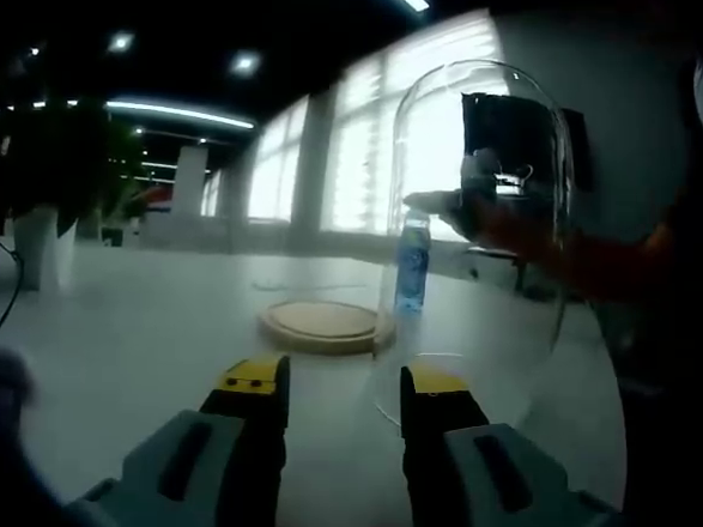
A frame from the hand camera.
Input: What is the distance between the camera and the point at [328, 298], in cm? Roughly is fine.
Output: Around 53 centimetres.
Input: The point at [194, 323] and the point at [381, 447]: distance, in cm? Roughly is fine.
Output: They're about 27 centimetres apart.
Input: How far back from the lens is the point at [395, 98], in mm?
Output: Close to 1703 millimetres.
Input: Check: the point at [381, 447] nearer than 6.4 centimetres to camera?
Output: No.
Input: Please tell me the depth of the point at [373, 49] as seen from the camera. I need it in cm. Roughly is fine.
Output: Maybe 186 centimetres.
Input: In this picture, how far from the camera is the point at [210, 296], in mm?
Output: It's 414 millimetres away.
